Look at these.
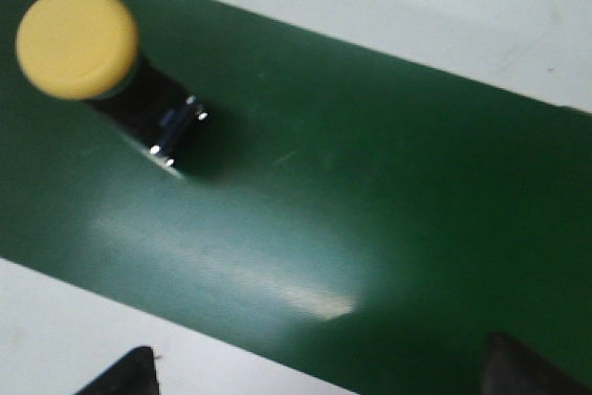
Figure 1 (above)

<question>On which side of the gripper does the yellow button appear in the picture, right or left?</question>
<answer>left</answer>
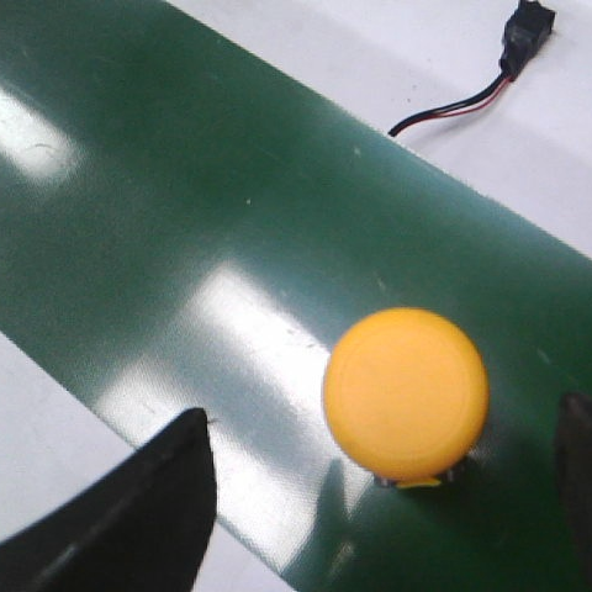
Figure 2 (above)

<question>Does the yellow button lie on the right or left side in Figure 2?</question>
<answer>right</answer>
